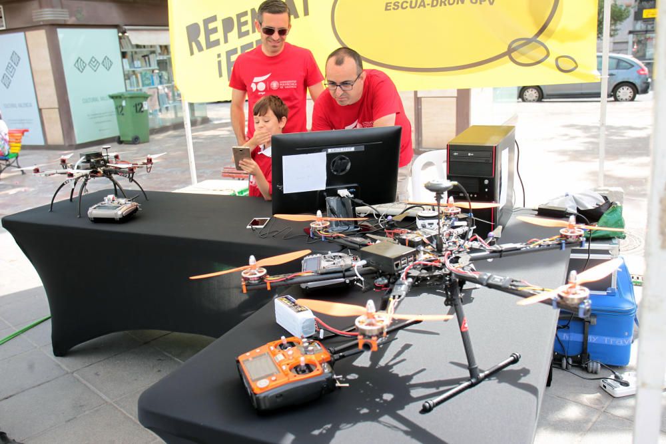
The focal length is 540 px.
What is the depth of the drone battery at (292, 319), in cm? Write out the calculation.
Endpoints: (274, 302), (316, 333)
Real size ≈ 15.6 cm
Size in the image = √((316 - 274)² + (333 - 302)²) = 52 px
Depth = focal length × real size / size in the image = 540 × 15.6 / 52 = 162.0 cm
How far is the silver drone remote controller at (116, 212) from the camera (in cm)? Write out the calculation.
Endpoints: (87, 210), (138, 210)
Real size ≈ 27.1 cm
Size in the image = 138 - 87 = 51 px
Depth = focal length × real size / size in the image = 540 × 27.1 / 51 = 286.9 cm
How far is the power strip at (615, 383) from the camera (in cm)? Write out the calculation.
Endpoints: (599, 385), (636, 379)
Real size ≈ 18.1 cm
Size in the image = √((636 - 599)² + (385 - 379)²) = 37 px
Depth = focal length × real size / size in the image = 540 × 18.1 / 37 = 264.2 cm
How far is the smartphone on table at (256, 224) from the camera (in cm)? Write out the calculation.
Endpoints: (246, 227), (269, 217)
Real size ≈ 12.7 cm
Size in the image = √((269 - 246)² + (227 - 217)²) = 25 px
Depth = focal length × real size / size in the image = 540 × 12.7 / 25 = 274.3 cm
